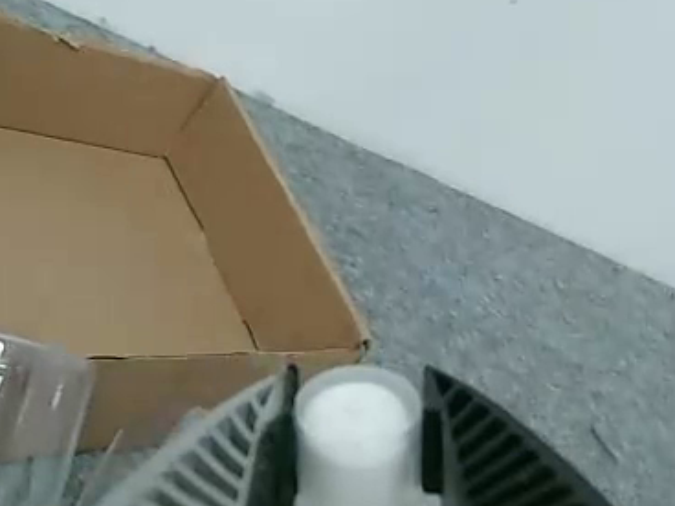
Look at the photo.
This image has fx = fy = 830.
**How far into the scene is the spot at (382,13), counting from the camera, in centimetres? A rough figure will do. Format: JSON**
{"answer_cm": 56}

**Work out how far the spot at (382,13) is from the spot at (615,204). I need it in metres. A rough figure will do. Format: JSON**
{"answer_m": 0.28}

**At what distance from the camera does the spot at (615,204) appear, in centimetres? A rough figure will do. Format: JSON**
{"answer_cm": 70}

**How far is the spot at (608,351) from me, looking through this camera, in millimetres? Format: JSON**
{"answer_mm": 589}

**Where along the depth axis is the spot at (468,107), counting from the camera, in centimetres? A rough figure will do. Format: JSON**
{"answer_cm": 62}

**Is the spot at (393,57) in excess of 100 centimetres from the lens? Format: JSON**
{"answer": false}

